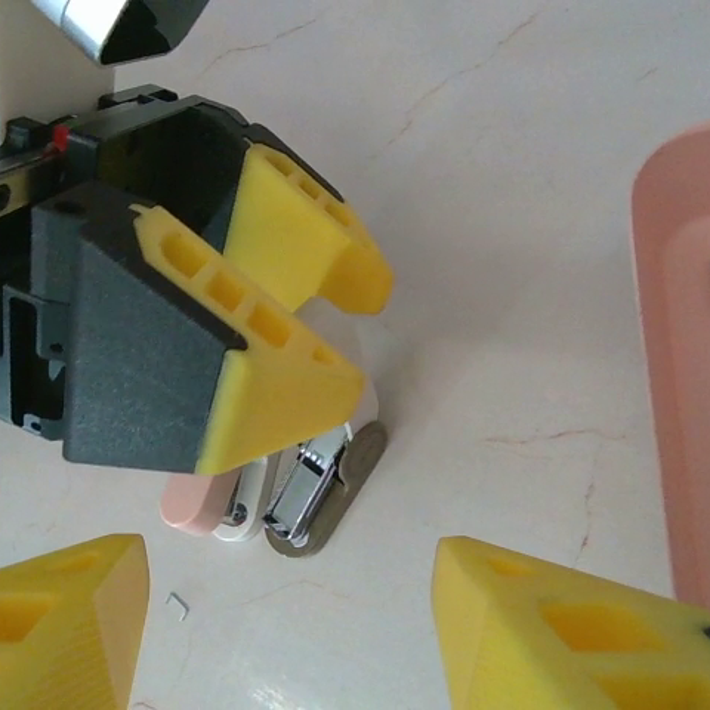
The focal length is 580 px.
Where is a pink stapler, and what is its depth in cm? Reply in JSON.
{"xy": [200, 505], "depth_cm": 21.8}
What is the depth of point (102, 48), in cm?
11.9
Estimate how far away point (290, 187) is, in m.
0.176
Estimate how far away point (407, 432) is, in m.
0.224
